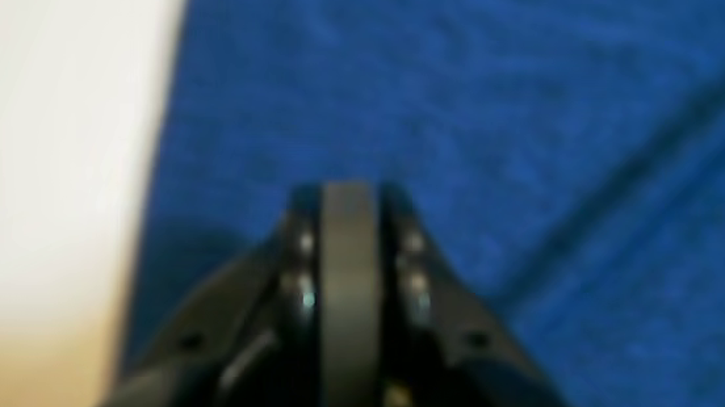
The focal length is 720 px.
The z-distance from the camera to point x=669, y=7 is 16.9 centimeters.
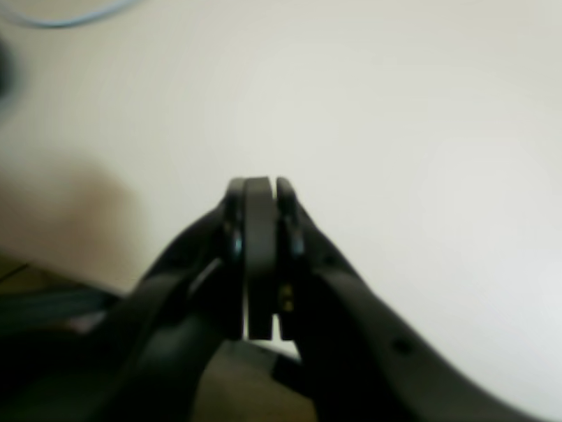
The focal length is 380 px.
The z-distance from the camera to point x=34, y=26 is 28.8 centimeters.
